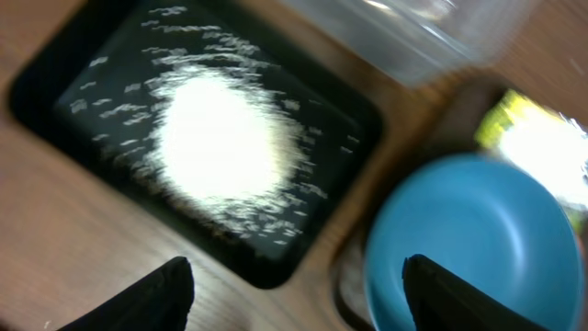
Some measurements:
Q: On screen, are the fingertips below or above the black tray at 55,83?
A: below
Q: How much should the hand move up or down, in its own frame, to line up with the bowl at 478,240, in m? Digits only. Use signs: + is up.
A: -0.130
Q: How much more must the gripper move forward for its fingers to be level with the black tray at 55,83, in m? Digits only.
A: 0.197
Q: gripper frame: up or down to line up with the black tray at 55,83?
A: up
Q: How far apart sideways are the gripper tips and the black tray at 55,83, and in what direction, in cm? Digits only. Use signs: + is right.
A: -21.3
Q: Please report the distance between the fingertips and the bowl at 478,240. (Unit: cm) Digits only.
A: 28.4
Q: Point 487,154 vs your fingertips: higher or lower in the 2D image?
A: higher
